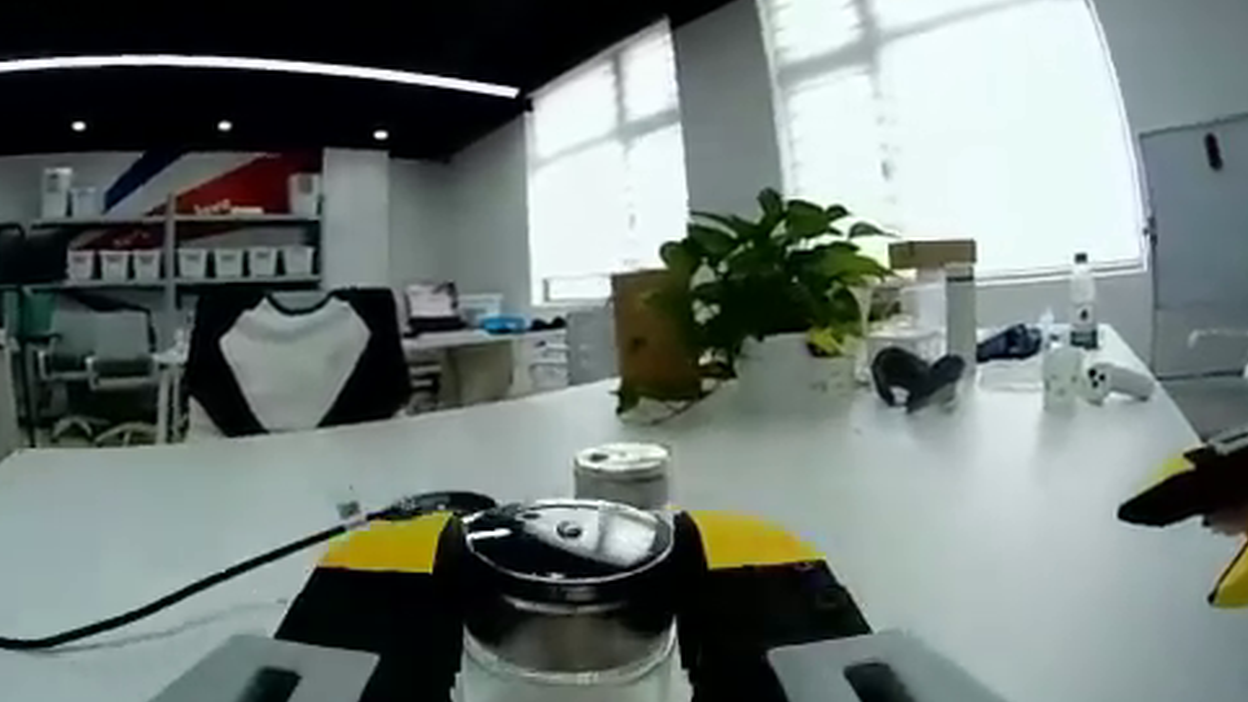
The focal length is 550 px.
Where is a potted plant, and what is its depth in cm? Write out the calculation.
Position in the image: (767, 294)
Edges: (736, 376), (796, 199)
Apparent size = √((796 − 736)² + (376 − 199)²) = 187 px
True size ≈ 30.6 cm
Distance from the camera = focal length × true size ÷ apparent size = 550 × 30.6 ÷ 187 = 90.0 cm
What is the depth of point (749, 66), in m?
2.626
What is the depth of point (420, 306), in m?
3.157
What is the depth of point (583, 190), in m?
3.839
